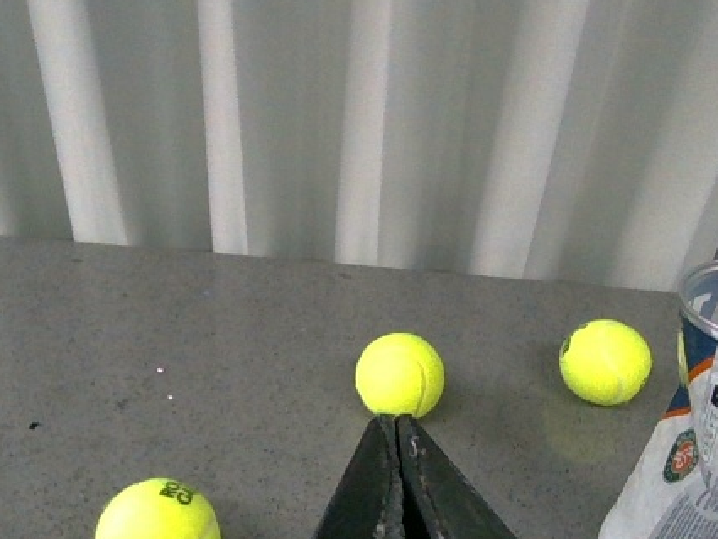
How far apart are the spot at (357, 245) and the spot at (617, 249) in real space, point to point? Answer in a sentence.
The segment joining the spot at (357, 245) and the spot at (617, 249) has a length of 276mm.
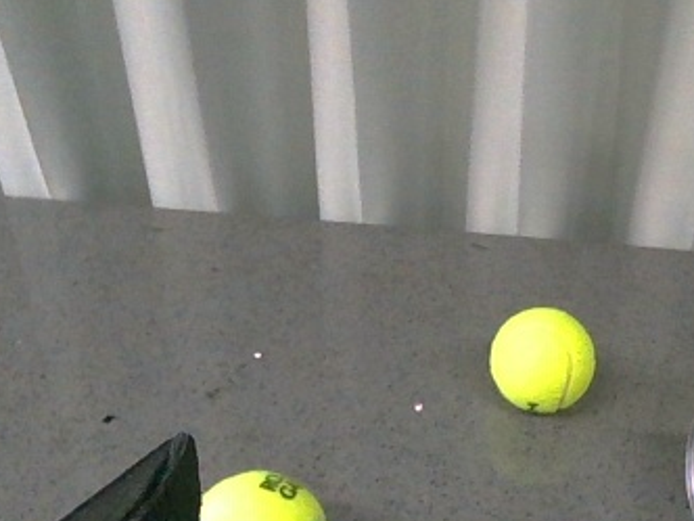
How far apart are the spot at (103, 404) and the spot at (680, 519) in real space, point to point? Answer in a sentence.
The segment joining the spot at (103, 404) and the spot at (680, 519) has a length of 357mm.
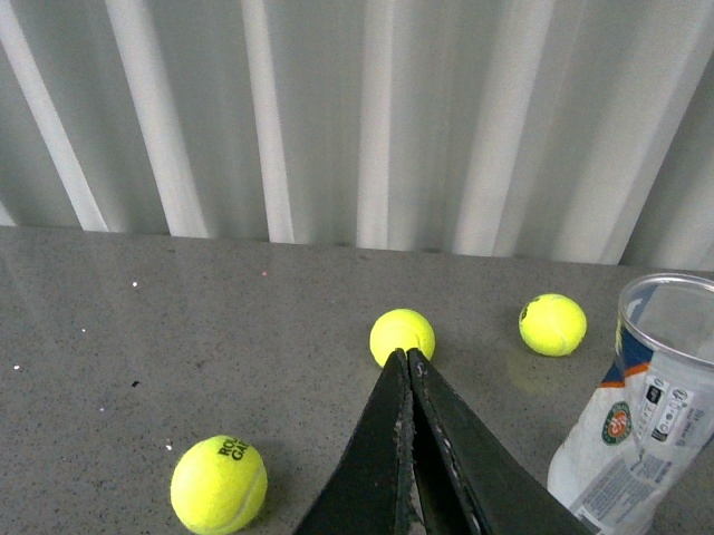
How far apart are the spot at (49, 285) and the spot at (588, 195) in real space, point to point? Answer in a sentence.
The segment joining the spot at (49, 285) and the spot at (588, 195) has a length of 725mm.
